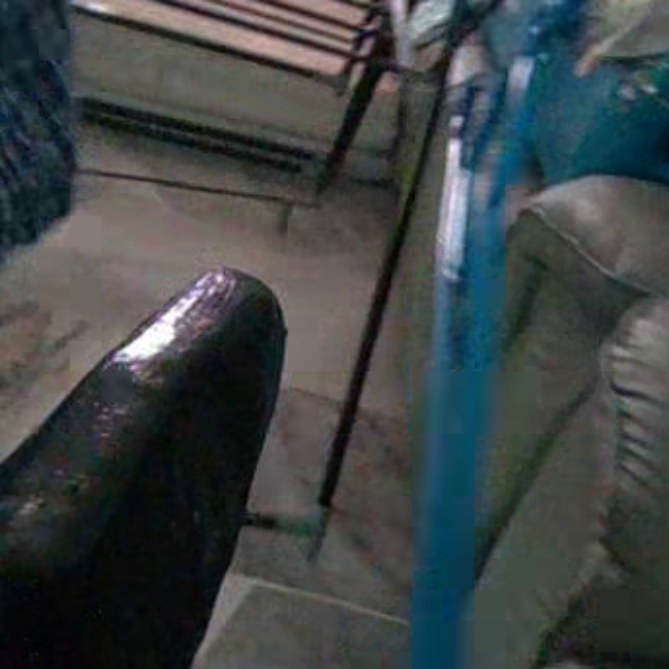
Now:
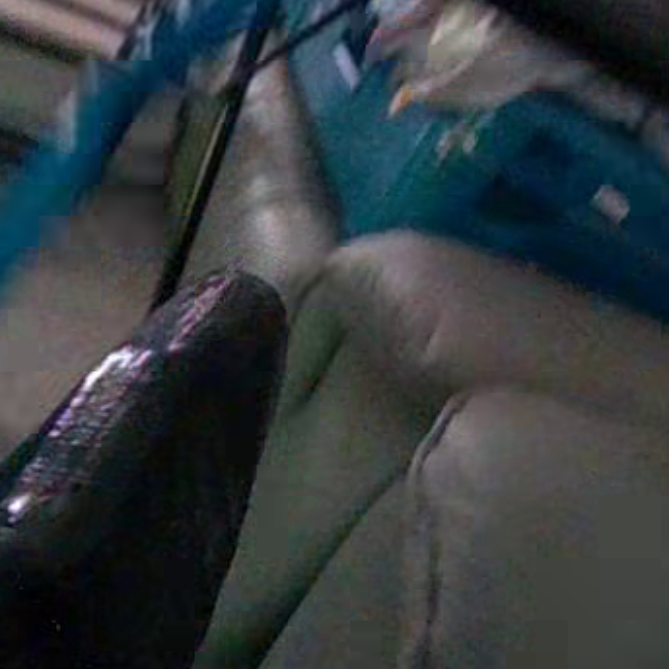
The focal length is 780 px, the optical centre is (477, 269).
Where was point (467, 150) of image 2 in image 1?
[648, 95]
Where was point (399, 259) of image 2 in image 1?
[589, 196]
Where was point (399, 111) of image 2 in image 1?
[587, 72]
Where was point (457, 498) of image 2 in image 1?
[643, 382]
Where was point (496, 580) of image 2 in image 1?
out of view
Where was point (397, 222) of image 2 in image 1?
[590, 170]
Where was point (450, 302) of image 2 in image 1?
[636, 228]
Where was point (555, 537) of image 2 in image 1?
out of view
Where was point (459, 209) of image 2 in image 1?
[645, 151]
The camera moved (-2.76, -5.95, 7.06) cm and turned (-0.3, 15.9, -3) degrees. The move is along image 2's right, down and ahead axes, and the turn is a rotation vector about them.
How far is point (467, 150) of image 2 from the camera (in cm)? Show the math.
In image 1: (648, 95)
Lens distortion: small
With the camera's turn undone = (648, 95) rotated by (0.3, -15.9, 3) degrees = (438, 98)
Disparity in y = 98 - 150 = -52 px
Pixels from centre = 98 - 269 = -171 px
Depth = (focal length · move down - pixels from centre · move ahead) / disparity = (780 · (-5.95) - (-171) · 7.06) / (-52) = (-4641 - (-1207.26)) / (-52) = -3433.74 / (-52) = 66.0 cm
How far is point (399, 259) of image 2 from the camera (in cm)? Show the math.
In image 1: (589, 196)
Lens distortion: small
With the camera's turn undone = (589, 196) rotated by (0.3, -15.9, 3) degrees = (375, 192)
Disparity in y = 192 - 259 = -67 px
Pixels from centre = 192 - 269 = -77 px
Depth = (focal length · move down - pixels from centre · move ahead) / disparity = (780 · (-5.95) - (-77) · 7.06) / (-67) = (-4641 - (-543.62)) / (-67) = -4097.38 / (-67) = 61.2 cm
